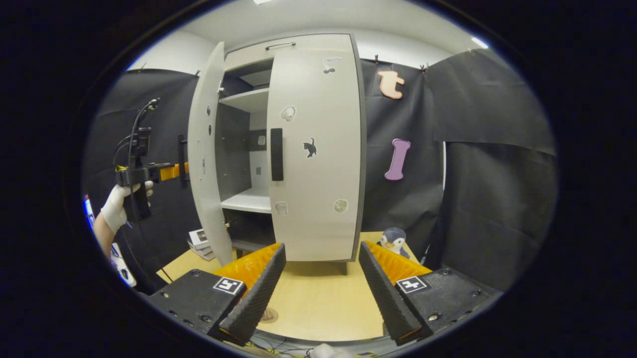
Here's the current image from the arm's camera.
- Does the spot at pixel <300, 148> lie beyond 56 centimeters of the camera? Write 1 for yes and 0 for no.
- 0
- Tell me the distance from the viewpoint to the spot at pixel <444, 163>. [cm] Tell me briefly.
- The depth of the spot at pixel <444, 163> is 69.1 centimeters.
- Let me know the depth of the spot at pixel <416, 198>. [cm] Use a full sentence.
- The distance between the camera and the spot at pixel <416, 198> comes out to 75.2 centimeters.
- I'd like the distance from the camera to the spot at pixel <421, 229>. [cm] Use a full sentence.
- The distance between the camera and the spot at pixel <421, 229> comes out to 73.7 centimeters.
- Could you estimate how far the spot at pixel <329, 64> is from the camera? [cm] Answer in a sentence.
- In this image, the depth of the spot at pixel <329, 64> is roughly 28.2 centimeters.
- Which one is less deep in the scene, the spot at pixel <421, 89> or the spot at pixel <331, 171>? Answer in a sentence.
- Of the spot at pixel <421, 89> and the spot at pixel <331, 171>, nearest the camera position is the spot at pixel <331, 171>.
